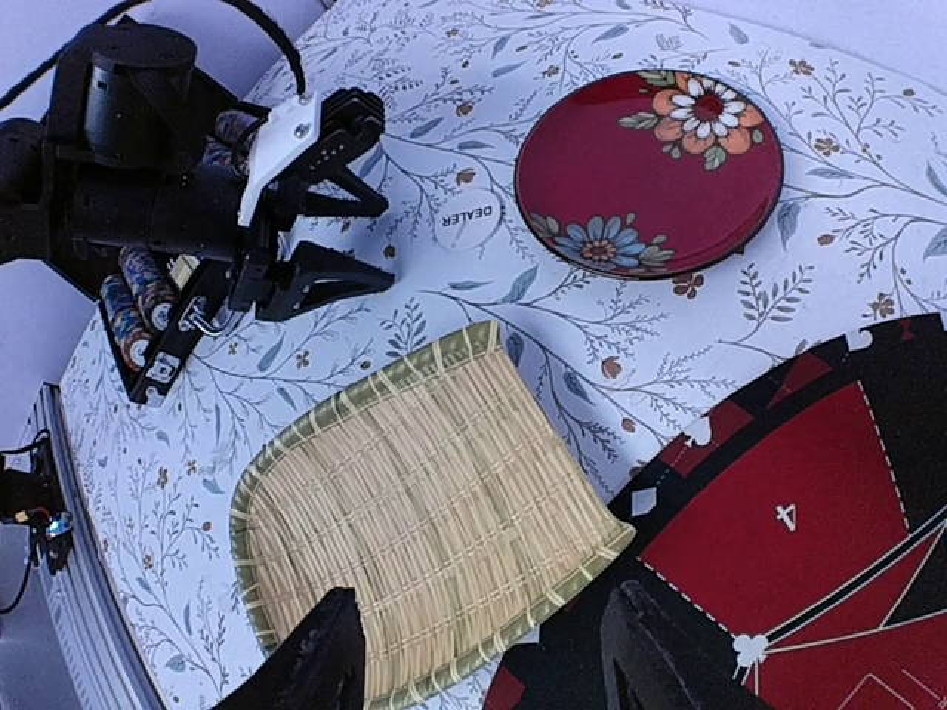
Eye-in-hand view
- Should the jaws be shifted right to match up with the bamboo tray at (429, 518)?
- no
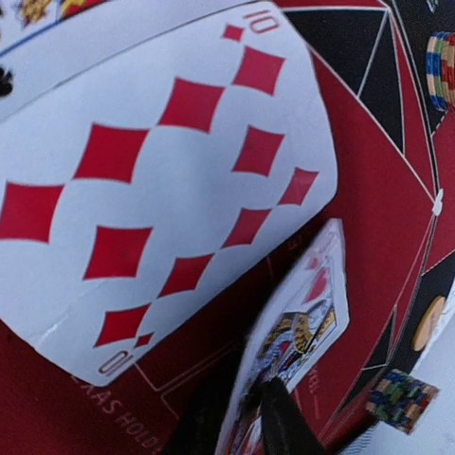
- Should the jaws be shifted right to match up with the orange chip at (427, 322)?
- yes
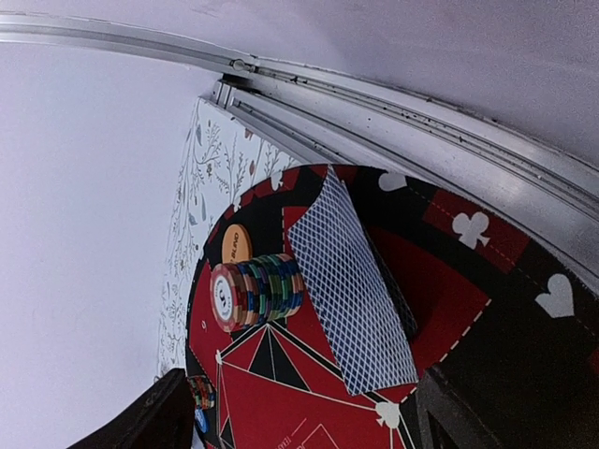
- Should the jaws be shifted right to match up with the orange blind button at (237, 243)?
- no
